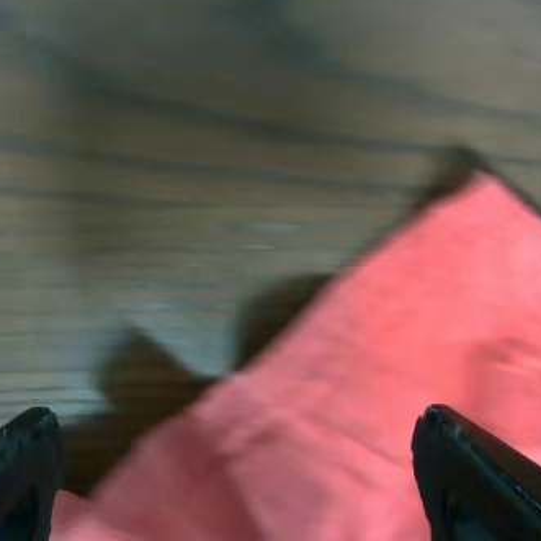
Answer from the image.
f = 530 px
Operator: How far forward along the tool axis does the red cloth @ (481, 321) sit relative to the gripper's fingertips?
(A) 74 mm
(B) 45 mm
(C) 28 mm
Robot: (A) 74 mm
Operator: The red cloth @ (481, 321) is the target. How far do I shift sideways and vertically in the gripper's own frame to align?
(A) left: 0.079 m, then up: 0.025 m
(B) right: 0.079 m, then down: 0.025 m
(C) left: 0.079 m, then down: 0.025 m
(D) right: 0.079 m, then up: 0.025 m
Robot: (B) right: 0.079 m, then down: 0.025 m
